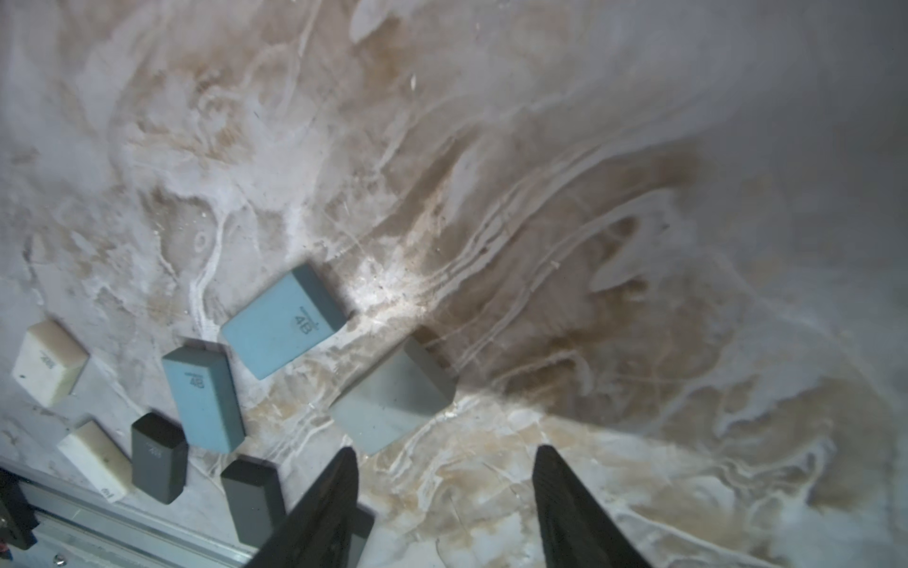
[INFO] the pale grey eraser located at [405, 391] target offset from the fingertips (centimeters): left 1.5, up 0.8 and forward 2.0
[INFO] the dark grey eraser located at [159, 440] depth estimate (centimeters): 15.7
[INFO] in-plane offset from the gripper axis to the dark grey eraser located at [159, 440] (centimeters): left 14.3 and down 4.8
